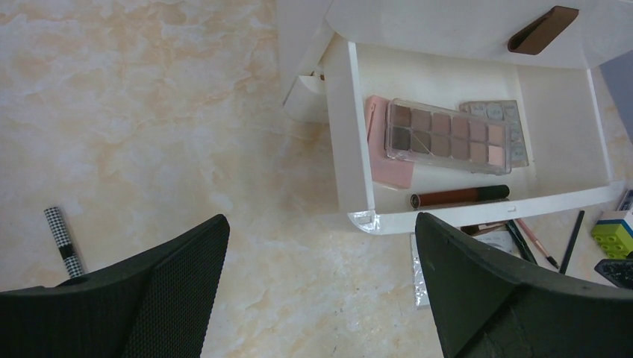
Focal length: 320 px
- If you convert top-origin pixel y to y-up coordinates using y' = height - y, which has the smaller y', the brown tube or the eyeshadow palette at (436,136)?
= the brown tube
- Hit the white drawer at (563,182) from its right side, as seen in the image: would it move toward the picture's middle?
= yes
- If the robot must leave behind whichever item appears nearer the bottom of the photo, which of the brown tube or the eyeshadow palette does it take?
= the eyeshadow palette
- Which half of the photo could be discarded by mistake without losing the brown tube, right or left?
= left
